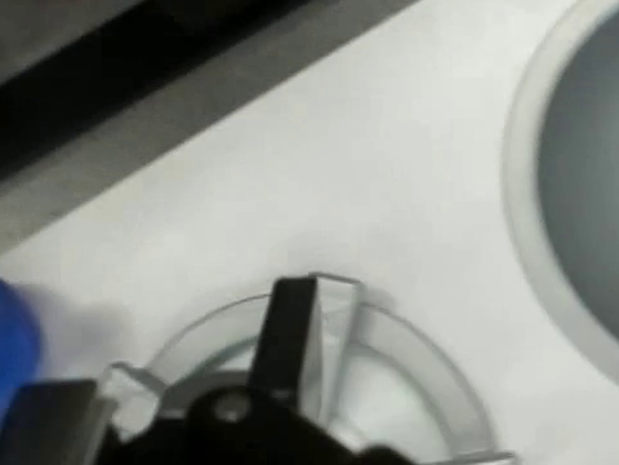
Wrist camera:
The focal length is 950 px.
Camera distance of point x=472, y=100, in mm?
322 millimeters
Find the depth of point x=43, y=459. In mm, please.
107 millimeters
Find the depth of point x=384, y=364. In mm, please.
308 millimeters
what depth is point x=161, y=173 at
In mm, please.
343 millimeters
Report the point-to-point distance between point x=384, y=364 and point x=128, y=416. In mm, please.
83 millimeters
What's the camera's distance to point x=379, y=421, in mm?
307 millimeters
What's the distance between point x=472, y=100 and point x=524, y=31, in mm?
30 millimeters
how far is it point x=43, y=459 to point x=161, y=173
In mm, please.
242 millimeters
